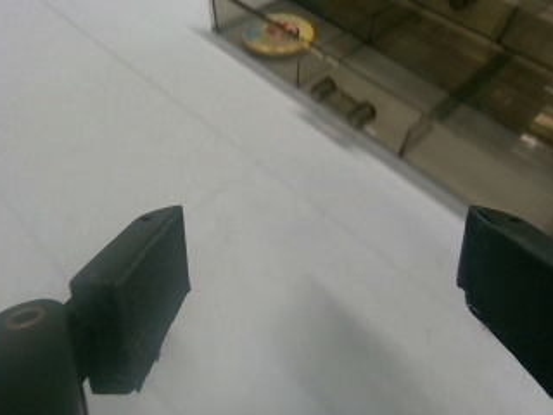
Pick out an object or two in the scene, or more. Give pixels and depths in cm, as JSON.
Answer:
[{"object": "small round yellow-and-red disc", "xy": [275, 33], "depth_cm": 19.8}]

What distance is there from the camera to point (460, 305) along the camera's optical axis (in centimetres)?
14.2

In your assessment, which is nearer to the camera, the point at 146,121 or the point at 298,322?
the point at 298,322

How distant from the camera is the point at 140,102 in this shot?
7.94 inches

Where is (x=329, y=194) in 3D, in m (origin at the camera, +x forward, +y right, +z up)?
(0.170, 0.024, 0.006)

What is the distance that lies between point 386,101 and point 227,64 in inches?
4.05

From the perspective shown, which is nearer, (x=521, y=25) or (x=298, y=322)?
(x=298, y=322)

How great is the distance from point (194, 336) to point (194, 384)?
0.052ft

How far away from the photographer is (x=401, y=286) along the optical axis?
0.146 m

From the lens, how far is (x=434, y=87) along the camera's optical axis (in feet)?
0.709

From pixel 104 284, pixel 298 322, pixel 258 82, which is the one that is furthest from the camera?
pixel 258 82

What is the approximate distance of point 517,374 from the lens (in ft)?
0.422

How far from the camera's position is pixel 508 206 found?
0.156 meters

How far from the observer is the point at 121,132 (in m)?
0.188

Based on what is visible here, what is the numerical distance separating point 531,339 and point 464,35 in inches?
6.84

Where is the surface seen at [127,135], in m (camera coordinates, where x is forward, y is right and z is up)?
(0.187, -0.073, 0.035)

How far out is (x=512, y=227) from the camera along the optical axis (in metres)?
0.080

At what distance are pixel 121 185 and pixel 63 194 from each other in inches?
0.96
